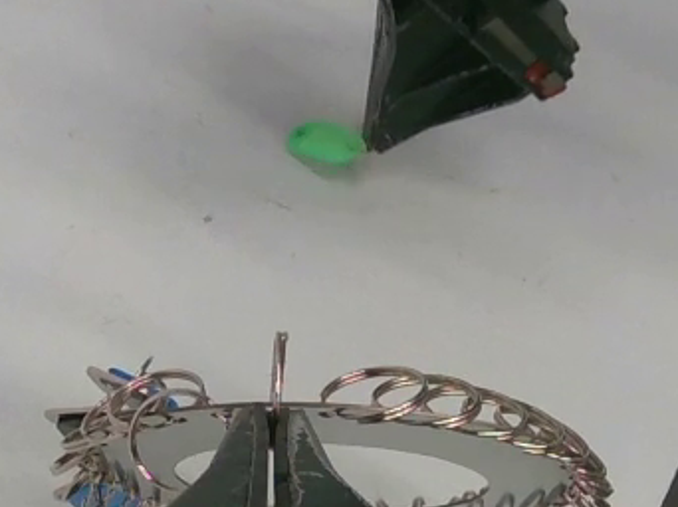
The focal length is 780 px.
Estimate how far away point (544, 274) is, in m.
0.38
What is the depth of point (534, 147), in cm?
40.5
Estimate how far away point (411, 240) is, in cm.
38.5
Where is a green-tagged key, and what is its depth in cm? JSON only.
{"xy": [320, 141], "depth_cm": 40.2}
